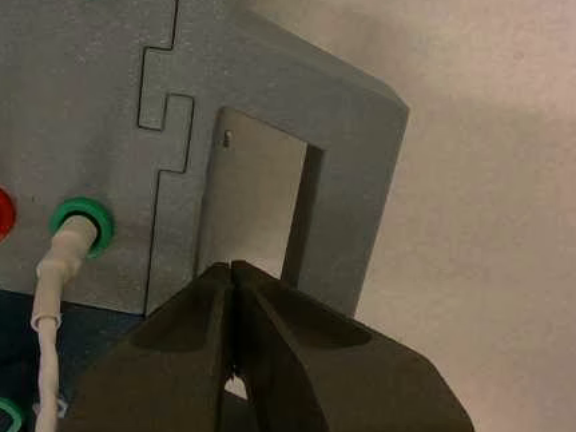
From where the camera stands, is the surface at <182, 170> or the surface at <246, 165> closer?
Answer:
surface at <182, 170>
Is the surface at <418, 228> at a shallower depth than the surface at <443, 409>?
Answer:
no
How far do you reckon the surface at <443, 409> is from the surface at <480, 74> in centimeters? A rough figure will do. Just the number.
Answer:
15
please estimate depth for the surface at <416, 217>
(in centimeters) A rough figure will do. Just the number.
Answer:
22
Can you tell how far the surface at <468, 34> is from the camera in centimeters? A rough figure will do. Just the number.
Answer:
19
Compute the depth of the surface at <480, 74> in camera coordinates. (in centimeters) A rough figure will do. Just the number.
Answer:
20
What distance separates the surface at <182, 170> from the surface at <418, 228> in centimeters? A rough figure will do. Just the number.
Answer:
13
